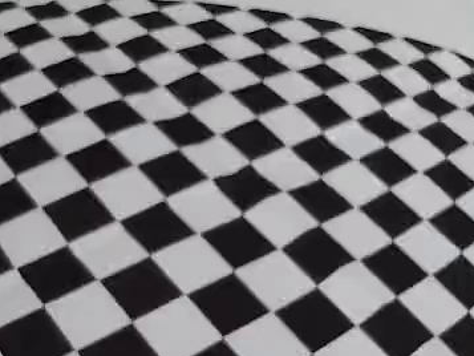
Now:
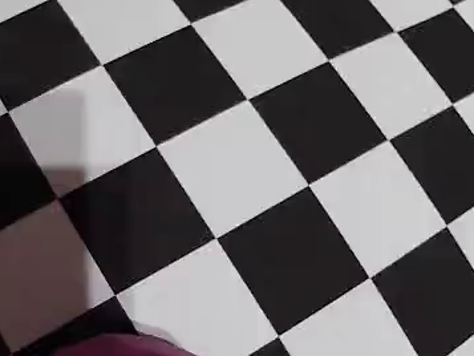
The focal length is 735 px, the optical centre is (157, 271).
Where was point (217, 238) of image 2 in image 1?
out of view
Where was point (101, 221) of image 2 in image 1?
out of view
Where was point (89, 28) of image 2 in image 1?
[67, 327]
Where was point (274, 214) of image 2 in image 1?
out of view
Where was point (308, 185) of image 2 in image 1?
out of view
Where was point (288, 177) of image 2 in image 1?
out of view
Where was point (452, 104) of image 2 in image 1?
[311, 355]
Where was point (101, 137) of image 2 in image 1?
out of view
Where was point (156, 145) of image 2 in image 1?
out of view
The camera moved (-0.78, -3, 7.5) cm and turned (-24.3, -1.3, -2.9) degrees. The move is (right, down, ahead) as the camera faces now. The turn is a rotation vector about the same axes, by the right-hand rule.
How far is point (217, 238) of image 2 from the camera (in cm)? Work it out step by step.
Same point in image 1: out of view, so can't triangulate
Estimated depth ≈ 12.7 cm
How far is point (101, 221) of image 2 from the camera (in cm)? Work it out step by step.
Same point in image 1: out of view, so can't triangulate
Estimated depth ≈ 12.7 cm
